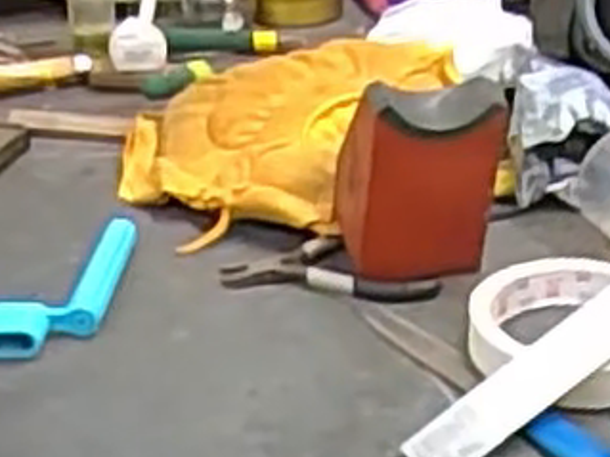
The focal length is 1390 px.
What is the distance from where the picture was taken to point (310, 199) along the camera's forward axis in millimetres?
701

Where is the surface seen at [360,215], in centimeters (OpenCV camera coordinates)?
(2.6, -0.6, 65.8)

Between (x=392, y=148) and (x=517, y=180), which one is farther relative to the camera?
(x=517, y=180)

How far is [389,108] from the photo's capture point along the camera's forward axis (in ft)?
1.988

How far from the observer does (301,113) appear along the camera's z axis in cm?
74.4

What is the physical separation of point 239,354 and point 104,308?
71 millimetres

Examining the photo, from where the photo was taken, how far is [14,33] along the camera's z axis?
3.207 feet

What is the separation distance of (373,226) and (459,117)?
7.4 cm

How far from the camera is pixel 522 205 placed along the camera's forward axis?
2.359 feet

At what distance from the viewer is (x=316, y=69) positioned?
78.0 centimetres

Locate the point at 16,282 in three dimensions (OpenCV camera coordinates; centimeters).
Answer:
(-13.1, 2.4, 66.2)

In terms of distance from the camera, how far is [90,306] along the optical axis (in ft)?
2.072

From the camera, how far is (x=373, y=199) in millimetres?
642

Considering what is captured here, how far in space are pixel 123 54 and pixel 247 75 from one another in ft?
0.411

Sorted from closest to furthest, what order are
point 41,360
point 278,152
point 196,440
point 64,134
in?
point 196,440, point 41,360, point 278,152, point 64,134

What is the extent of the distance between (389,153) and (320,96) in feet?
0.461

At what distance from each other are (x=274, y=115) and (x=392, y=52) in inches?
3.18

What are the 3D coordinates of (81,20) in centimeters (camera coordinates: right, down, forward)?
(-14.8, -14.0, 95.2)

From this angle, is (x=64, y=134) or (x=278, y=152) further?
(x=64, y=134)

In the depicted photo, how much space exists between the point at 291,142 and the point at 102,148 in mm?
142

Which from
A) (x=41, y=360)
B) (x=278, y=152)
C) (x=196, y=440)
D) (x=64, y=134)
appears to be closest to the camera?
(x=196, y=440)

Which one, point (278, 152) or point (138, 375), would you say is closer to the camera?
point (138, 375)

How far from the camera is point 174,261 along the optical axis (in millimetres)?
693
